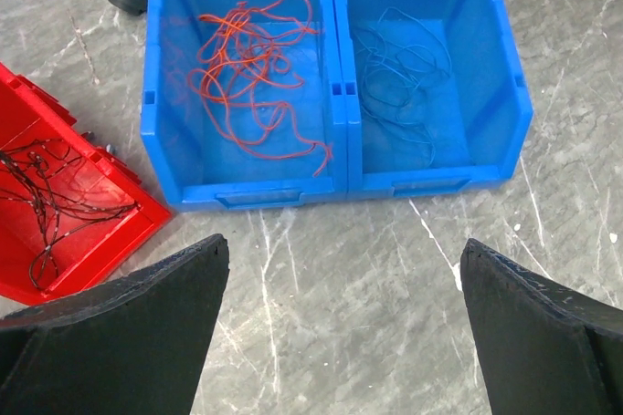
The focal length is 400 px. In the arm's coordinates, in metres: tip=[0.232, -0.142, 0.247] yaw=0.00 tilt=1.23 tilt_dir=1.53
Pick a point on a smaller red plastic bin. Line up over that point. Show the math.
Smaller red plastic bin: at (24, 120)
Where the gripper would land: (328, 300)
Offset right in the image ≈ -0.289 m
Offset up in the image ≈ 0.153 m
Image right, in the arm's axes = (cos(yaw), sin(yaw)) = (cos(0.00), sin(0.00)) = (1.000, 0.000)
Image up, in the arm's axes = (-sin(yaw), cos(yaw)) = (0.000, 1.000)
Move = offset right · image right + offset up · image up = -0.289 · (1.000, 0.000) + 0.153 · (0.000, 1.000) = (-0.289, 0.153) m
Goal = tip + move = (0.232, -0.142) + (-0.289, 0.153) = (-0.057, 0.011) m
Distance to move = √((-0.289)² + 0.153²) = 0.327 m
Already lined up (within 0.02 m)? 0.327 ≥ 0.02, so no
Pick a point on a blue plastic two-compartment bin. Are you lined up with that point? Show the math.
Blue plastic two-compartment bin: at (433, 15)
Where the gripper would land: (328, 300)
Offset right in the image ≈ 0.111 m
Offset up in the image ≈ 0.327 m
Image right, in the arm's axes = (cos(yaw), sin(yaw)) = (cos(0.00), sin(0.00)) = (1.000, 0.000)
Image up, in the arm's axes = (-sin(yaw), cos(yaw)) = (0.000, 1.000)
Move = offset right · image right + offset up · image up = 0.111 · (1.000, 0.000) + 0.327 · (0.000, 1.000) = (0.111, 0.327) m
Goal = tip + move = (0.232, -0.142) + (0.111, 0.327) = (0.343, 0.185) m
Distance to move = √(0.111² + 0.327²) = 0.345 m
Lined up (within 0.02 m)? 0.345 ≥ 0.02, so no
